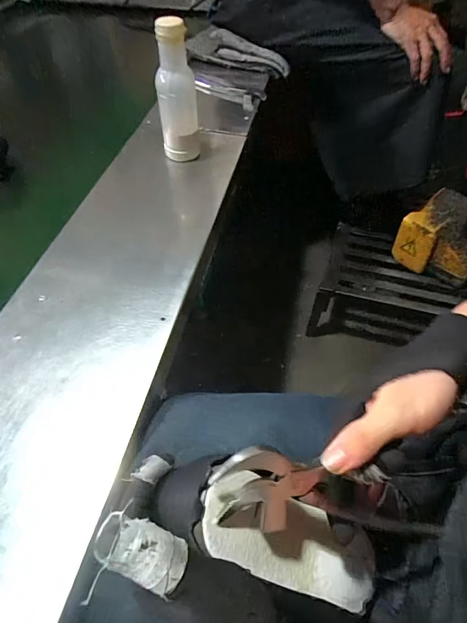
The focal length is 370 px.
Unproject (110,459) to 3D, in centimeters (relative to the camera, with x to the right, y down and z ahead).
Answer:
(-12.2, 14.6, 36.6)

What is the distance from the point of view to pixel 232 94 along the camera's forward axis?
31.79 inches

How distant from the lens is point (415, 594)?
0.345 m

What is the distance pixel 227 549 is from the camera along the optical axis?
231 millimetres

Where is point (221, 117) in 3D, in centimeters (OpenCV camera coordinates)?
(-2.8, -46.9, 89.6)

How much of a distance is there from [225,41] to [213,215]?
420mm

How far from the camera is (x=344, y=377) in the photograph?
132.7 cm

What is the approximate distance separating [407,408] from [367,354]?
1119 mm

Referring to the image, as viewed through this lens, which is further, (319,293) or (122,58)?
(319,293)

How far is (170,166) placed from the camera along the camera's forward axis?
0.671 meters

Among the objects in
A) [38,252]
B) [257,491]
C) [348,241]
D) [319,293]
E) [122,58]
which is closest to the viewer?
[257,491]

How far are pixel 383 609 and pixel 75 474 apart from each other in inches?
12.65

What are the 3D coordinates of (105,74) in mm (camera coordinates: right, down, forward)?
(-198, -368, 574)

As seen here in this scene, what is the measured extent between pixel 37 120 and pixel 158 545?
2.300 ft

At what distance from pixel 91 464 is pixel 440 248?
106.1cm

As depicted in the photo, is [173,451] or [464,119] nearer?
[173,451]

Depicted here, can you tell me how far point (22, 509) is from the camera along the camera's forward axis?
335mm

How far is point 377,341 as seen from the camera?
1.263 m

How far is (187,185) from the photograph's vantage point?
0.715 m

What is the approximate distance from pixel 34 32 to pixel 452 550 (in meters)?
0.843

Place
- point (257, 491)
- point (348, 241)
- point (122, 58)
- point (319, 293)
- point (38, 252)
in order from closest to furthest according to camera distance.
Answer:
1. point (257, 491)
2. point (122, 58)
3. point (38, 252)
4. point (319, 293)
5. point (348, 241)

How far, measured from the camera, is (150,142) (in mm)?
640

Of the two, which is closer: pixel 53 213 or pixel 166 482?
pixel 166 482
